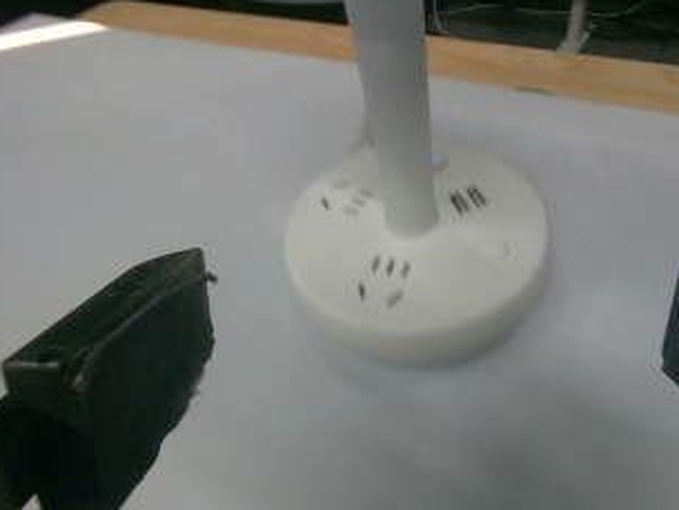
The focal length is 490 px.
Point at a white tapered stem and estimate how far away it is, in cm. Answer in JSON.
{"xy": [386, 14], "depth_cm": 13.7}
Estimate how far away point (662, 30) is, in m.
1.550
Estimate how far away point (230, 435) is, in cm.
18.5
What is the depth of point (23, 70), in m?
0.437
